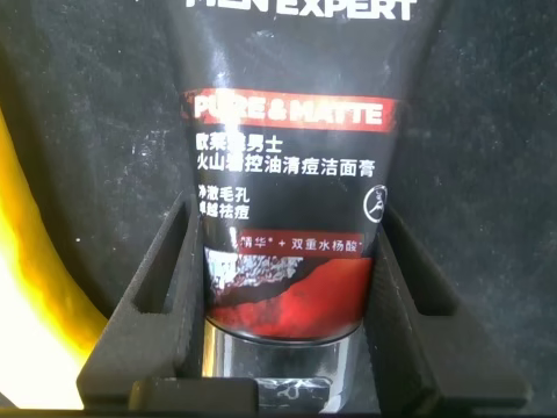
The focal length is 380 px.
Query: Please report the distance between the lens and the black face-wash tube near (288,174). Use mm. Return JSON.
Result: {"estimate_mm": 95}
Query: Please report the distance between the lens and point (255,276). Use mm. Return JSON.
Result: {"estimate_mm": 101}
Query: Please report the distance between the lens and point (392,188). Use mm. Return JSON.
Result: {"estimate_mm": 119}
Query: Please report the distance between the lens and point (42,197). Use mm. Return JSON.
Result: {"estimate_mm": 110}
